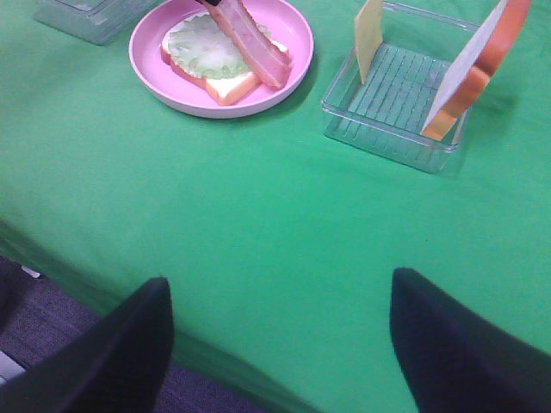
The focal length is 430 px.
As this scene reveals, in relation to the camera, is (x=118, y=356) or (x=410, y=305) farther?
(x=410, y=305)

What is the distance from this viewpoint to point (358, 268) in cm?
37.0

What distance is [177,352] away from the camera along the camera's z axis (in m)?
0.38

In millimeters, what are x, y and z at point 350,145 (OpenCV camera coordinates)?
(79, -47, 445)

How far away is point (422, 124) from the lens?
461 mm

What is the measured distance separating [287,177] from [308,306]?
12.9cm

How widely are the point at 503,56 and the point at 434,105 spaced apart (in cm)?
10.5

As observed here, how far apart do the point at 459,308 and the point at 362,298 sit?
270 mm

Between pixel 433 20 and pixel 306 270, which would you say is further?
pixel 433 20

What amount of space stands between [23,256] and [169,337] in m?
0.41

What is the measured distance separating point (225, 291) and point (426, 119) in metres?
0.28

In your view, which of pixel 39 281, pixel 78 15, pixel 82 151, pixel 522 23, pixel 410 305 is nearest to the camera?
pixel 410 305

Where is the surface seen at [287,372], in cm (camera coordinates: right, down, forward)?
(0.9, 13.7, 32.6)

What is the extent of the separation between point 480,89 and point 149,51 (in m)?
0.36

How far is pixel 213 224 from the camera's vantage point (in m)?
0.39

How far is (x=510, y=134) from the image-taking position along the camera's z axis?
1.497 ft

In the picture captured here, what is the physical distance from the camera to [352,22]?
55.8 centimetres

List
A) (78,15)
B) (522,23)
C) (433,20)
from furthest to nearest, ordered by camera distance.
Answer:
(78,15)
(433,20)
(522,23)

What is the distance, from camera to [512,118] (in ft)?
1.54

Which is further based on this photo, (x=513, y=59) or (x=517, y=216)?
(x=513, y=59)

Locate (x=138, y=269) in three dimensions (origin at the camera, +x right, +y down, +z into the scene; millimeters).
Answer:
(-117, 68, 370)

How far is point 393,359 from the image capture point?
32.9 cm

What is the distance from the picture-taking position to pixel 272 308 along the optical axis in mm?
350
